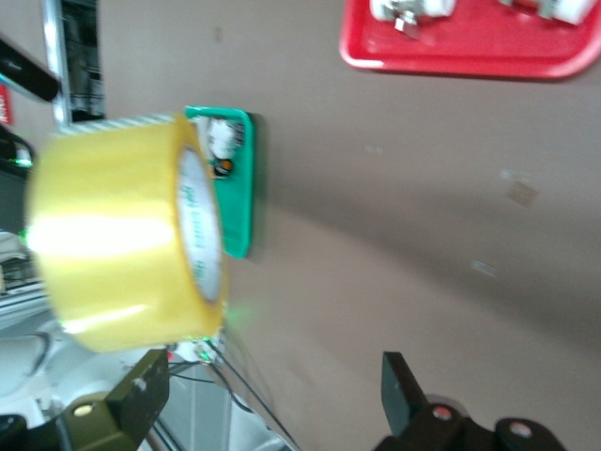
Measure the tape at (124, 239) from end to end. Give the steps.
Actual size ≈ 11.2 cm
Endpoints: (108, 121), (140, 346)
Apparent size = sqrt((140 - 108)^2 + (346 - 121)^2) = 227 px
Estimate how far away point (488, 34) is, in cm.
44.2
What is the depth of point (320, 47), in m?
0.624
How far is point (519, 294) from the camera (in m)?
0.477
